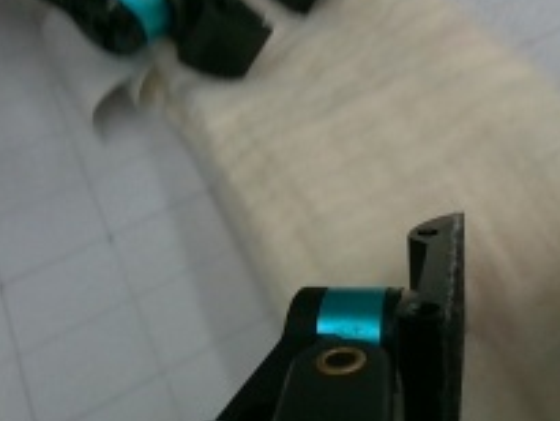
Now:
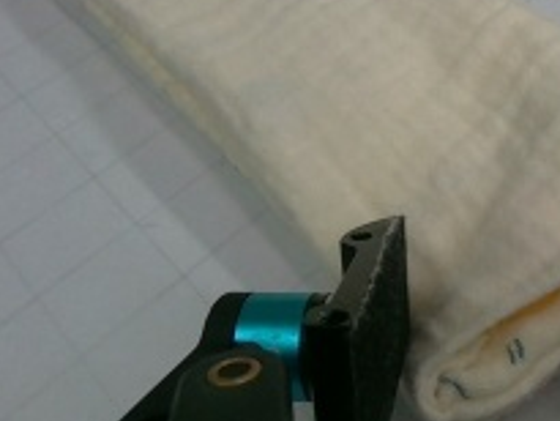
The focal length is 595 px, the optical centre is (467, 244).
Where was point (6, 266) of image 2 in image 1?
out of view
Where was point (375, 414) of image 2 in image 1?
on the gripper
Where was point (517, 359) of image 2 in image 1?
out of view
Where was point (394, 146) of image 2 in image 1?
out of view
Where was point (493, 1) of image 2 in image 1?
out of view
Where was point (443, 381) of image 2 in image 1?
out of view
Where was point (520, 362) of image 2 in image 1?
out of view
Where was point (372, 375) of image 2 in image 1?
on the gripper
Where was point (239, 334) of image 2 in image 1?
on the gripper
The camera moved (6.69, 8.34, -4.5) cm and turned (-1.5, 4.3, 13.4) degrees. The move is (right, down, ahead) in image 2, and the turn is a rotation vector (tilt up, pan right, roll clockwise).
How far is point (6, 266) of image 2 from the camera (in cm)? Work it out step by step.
In image 1: out of view, so can't triangulate
Depth by eye ≈ 12.3 cm
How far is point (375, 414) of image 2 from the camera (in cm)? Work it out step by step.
In image 1: it moves with the camera, so can't triangulate
Depth by eye ≈ 7.3 cm
